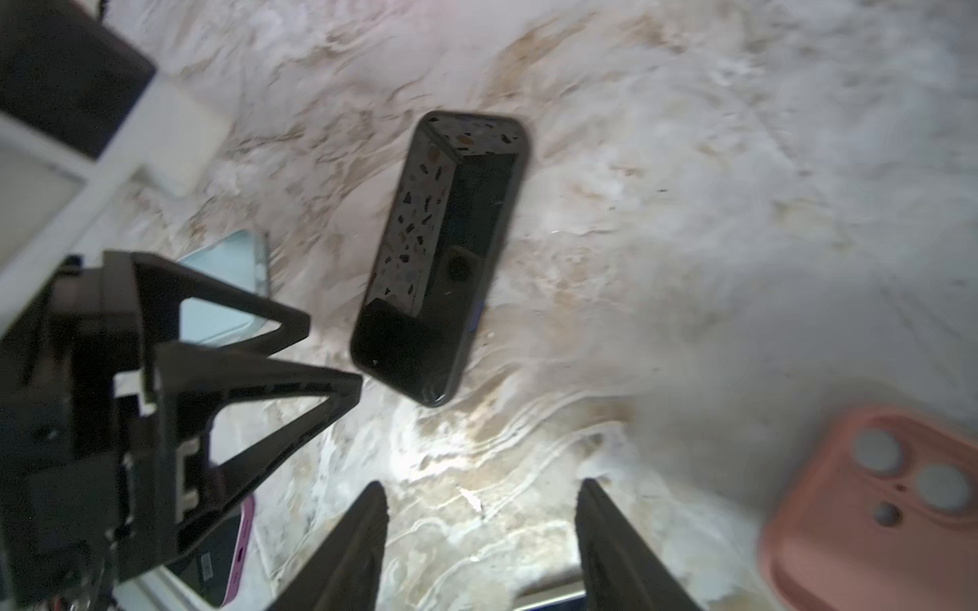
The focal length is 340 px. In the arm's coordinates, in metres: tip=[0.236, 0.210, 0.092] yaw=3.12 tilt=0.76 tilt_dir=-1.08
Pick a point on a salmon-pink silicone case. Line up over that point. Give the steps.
Salmon-pink silicone case: pixel (867, 518)
Where the gripper would land: (547, 443)
Offset right in the picture ≈ 0.108 m
Offset up in the picture ≈ -0.013 m
Picture right, in the arm's axes = (cos(yaw), sin(yaw)) = (cos(3.12), sin(3.12)) = (-1.000, 0.022)
Picture up, in the arm's axes = (-sin(yaw), cos(yaw)) = (-0.022, -1.000)
Move = offset right × picture right + offset up × picture up = 0.108 × (-1.000, 0.022) + (-0.013) × (-0.022, -1.000) = (-0.108, 0.015) m
New position = tip + move = (0.236, 0.210) + (-0.108, 0.015) = (0.128, 0.225) m
Distance to move = √((-0.108)² + 0.015²) = 0.109 m
Already lined up (within 0.02 m)? 0.109 ≥ 0.02, so no
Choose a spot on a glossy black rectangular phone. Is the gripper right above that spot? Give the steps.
Glossy black rectangular phone: pixel (439, 258)
Where the gripper would land: (547, 443)
Offset right in the picture ≈ -0.053 m
Offset up in the picture ≈ 0.089 m
Picture right, in the arm's axes = (cos(yaw), sin(yaw)) = (cos(3.12), sin(3.12)) = (-1.000, 0.022)
Picture up, in the arm's axes = (-sin(yaw), cos(yaw)) = (-0.022, -1.000)
Move = offset right × picture right + offset up × picture up = -0.053 × (-1.000, 0.022) + 0.089 × (-0.022, -1.000) = (0.051, -0.090) m
New position = tip + move = (0.236, 0.210) + (0.051, -0.090) = (0.287, 0.120) m
Distance to move = √(0.051² + (-0.090)²) = 0.103 m
Lined up (within 0.02 m)? 0.103 ≥ 0.02, so no
